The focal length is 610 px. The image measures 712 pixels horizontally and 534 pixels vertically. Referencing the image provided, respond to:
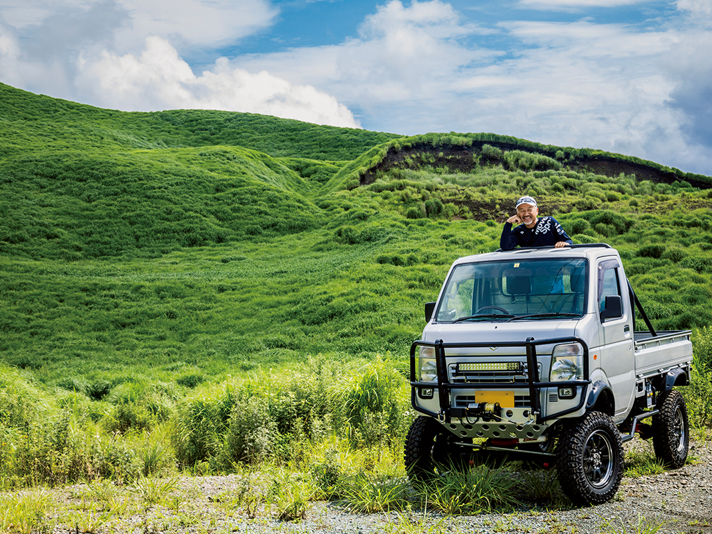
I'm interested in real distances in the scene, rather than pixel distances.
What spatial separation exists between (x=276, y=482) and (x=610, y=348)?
13.1 ft

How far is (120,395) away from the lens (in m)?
14.5

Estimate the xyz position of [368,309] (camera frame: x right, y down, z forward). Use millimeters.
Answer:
(498, 1659, 24012)

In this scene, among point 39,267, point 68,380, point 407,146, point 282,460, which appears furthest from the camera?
point 407,146

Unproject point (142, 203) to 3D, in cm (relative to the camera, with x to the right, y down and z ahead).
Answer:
(-1514, -447, 4363)

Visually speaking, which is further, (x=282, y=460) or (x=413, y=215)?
(x=413, y=215)

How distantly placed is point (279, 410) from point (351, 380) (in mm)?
1478

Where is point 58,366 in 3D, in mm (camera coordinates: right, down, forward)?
(-9563, 3184, 19804)

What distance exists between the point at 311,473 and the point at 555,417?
3.04m

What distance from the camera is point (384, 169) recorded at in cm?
5544

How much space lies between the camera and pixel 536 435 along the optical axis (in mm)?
6142

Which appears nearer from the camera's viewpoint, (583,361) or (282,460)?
(583,361)

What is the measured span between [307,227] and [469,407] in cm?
3718

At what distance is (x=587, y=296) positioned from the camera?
6.71 metres

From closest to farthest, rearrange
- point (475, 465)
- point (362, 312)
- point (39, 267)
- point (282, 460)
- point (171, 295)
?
point (475, 465)
point (282, 460)
point (362, 312)
point (171, 295)
point (39, 267)

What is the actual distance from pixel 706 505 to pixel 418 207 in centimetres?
3662

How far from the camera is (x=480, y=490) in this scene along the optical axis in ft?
20.9

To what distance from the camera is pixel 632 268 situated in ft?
90.2

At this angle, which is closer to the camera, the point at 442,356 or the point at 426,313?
the point at 442,356

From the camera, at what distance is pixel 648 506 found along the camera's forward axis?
20.7 feet

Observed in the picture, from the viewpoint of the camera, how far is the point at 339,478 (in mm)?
7260

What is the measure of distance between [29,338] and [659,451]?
868 inches

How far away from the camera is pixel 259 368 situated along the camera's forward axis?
1546 cm
